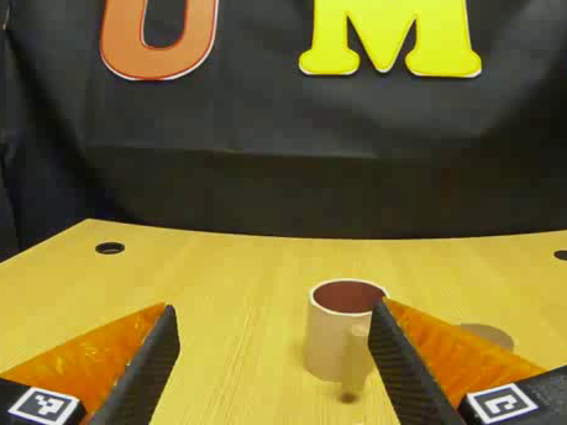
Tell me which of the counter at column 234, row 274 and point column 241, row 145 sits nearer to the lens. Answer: The counter at column 234, row 274 is nearer the lens.
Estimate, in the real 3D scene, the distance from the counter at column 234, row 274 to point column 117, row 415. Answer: 48.6 centimeters
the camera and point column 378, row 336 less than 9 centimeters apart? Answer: no
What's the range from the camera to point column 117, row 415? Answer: Approximately 8.2 centimeters.
